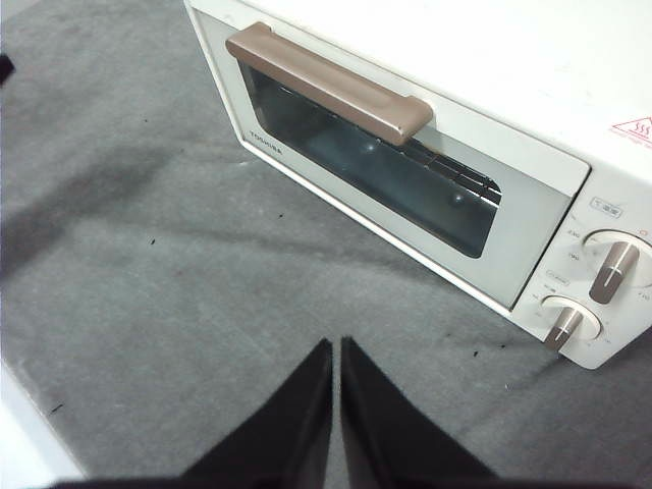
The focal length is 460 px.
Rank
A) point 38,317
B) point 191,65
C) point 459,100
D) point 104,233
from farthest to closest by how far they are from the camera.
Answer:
point 191,65 > point 104,233 > point 38,317 > point 459,100

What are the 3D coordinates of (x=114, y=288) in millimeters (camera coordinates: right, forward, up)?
(-201, 422, -42)

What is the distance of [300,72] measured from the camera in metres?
0.261

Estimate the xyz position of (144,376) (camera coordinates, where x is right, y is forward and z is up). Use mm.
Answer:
(-155, 377, -109)

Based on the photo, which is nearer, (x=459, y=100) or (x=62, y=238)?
(x=459, y=100)

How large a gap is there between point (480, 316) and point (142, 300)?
0.967 ft

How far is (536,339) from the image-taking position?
363 millimetres

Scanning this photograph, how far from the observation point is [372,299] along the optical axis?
0.394m

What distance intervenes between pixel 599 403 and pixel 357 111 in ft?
0.901

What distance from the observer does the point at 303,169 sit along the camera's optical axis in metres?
0.428

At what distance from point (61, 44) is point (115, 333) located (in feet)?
1.536

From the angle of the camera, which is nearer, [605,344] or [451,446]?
[451,446]

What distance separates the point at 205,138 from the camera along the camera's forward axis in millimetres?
517

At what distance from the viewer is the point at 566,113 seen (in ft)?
0.683

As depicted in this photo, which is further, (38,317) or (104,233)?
(104,233)

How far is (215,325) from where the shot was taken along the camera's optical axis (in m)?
0.394

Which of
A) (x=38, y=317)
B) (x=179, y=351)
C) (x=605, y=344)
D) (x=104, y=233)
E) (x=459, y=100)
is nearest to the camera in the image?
(x=459, y=100)

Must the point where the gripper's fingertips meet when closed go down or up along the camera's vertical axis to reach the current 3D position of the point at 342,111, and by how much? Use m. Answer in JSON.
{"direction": "up", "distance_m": 0.102}

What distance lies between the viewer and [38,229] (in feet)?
1.531

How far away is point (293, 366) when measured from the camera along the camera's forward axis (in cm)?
37.0

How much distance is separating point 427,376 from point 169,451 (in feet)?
0.662

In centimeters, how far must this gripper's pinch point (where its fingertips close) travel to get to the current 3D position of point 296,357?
26.0

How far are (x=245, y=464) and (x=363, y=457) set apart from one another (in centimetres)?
2.7

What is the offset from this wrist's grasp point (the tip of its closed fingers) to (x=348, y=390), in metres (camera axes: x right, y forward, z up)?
(0.002, -0.025, -0.002)

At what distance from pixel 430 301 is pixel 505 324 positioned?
6.2cm

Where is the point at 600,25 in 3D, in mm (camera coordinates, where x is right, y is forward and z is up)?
(137, 237, 112)

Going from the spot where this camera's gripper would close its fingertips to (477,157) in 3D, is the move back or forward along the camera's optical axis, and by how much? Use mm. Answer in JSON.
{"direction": "forward", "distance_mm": 123}
